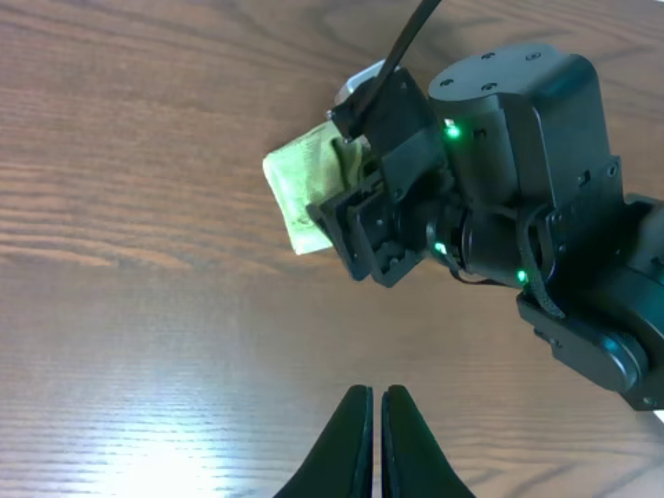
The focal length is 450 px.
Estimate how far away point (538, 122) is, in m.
0.16
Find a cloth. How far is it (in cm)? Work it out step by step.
Position in the image: (317, 168)
Edge pixels: (278, 203), (357, 173)
Size in pixels = √((357 - 278)² + (203 - 173)²) = 85 px
Actual size ≈ 6.6 cm
Distance from the camera = focal length × actual size / size in pixels = 450 × 6.6 / 85 = 34.9 cm
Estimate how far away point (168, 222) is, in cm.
37.9
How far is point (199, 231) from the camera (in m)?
0.38
